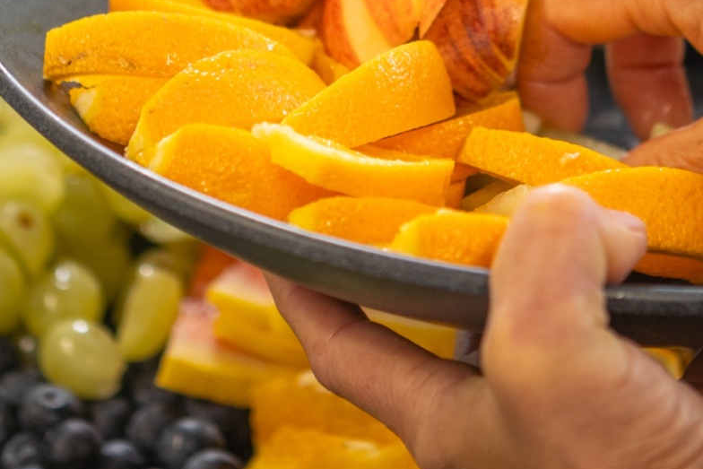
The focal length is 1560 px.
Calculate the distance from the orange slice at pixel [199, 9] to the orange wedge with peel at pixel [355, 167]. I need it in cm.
Just about 11.2 cm.
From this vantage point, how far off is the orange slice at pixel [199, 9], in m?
0.487 m or so.
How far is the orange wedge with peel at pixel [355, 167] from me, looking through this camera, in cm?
Depth: 40.2 cm.
